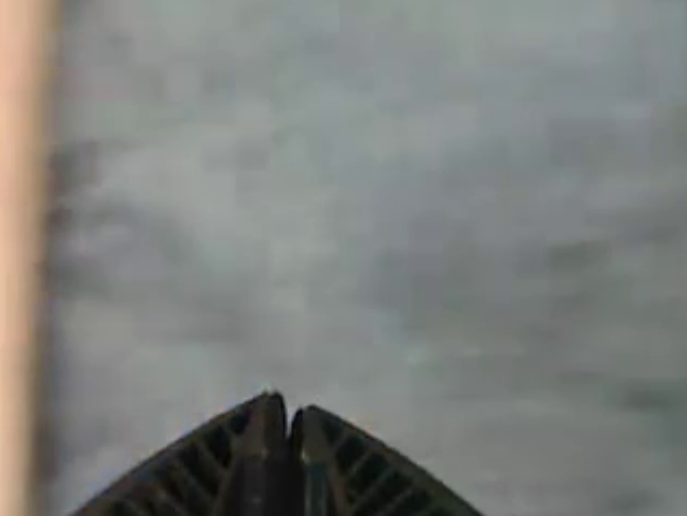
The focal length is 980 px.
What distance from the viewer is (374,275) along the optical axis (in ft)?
0.522

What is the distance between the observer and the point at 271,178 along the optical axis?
0.157m

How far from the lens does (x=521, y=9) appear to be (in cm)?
15.7

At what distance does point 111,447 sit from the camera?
15.9 cm

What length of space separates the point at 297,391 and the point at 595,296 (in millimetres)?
51

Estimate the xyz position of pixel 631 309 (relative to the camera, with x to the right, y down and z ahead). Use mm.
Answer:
(47, 8, 161)

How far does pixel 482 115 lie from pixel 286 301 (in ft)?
0.143

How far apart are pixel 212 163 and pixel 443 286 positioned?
0.139ft

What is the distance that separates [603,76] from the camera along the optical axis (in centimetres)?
15.8

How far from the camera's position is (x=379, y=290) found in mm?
159

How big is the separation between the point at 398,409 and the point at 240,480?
0.054 meters

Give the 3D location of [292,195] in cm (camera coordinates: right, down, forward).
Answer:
(-0.8, -1.0, 15.8)

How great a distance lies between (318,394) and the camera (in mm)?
160

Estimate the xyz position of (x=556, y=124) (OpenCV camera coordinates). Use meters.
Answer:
(0.034, -0.022, 0.159)

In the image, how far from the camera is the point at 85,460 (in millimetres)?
159

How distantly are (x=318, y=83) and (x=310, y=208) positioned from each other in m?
0.020

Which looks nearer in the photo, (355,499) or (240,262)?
(355,499)

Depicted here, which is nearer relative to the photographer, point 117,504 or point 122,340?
point 117,504

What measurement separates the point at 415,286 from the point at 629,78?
0.048 metres

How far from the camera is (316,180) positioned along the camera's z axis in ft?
0.518

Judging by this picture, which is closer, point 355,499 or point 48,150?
point 355,499
